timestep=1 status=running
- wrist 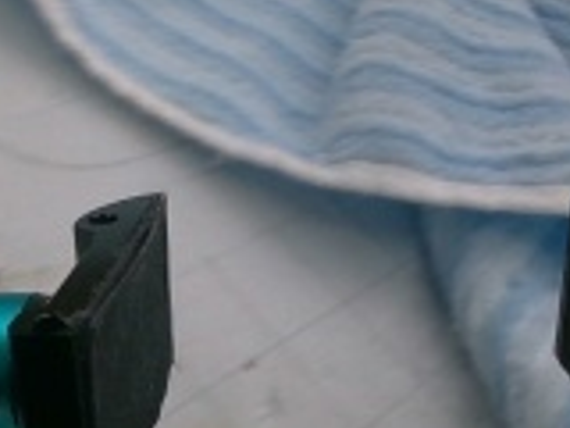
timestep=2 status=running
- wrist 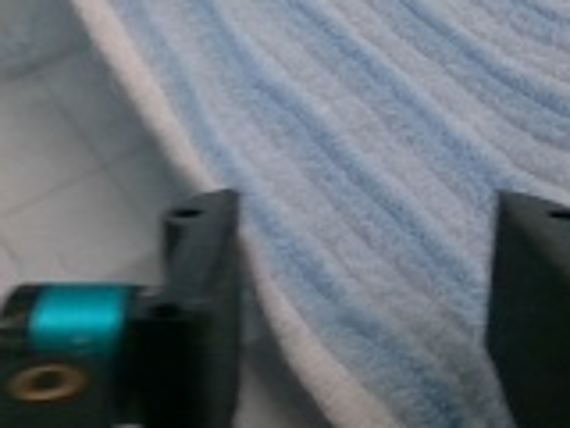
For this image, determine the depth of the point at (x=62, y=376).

about 6.9 centimetres

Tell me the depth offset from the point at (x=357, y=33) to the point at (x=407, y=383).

about -4.1 centimetres

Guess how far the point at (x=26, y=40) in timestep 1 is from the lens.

about 20.2 centimetres

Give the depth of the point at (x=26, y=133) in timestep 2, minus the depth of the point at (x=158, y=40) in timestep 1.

-8.4 centimetres

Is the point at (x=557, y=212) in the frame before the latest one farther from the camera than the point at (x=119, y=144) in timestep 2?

yes

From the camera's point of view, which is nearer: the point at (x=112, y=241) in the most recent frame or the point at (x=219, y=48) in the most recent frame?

the point at (x=112, y=241) in the most recent frame

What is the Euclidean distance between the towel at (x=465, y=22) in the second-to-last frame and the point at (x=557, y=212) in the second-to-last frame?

about 6.9 centimetres

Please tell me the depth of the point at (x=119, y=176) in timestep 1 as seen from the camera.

about 17.8 centimetres

